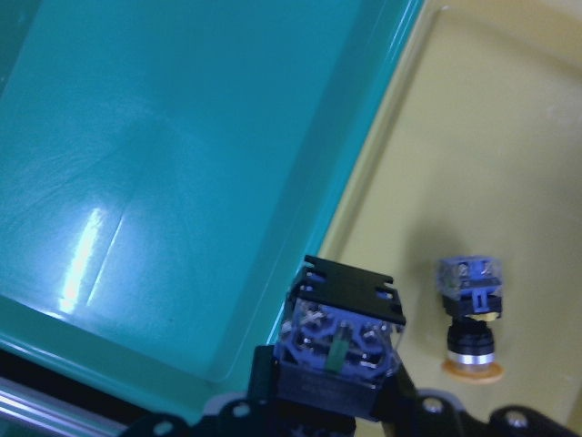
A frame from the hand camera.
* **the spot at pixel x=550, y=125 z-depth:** 29.2cm.
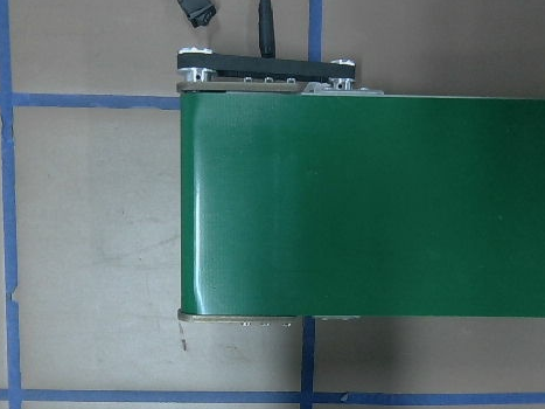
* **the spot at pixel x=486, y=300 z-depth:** 36.8cm.
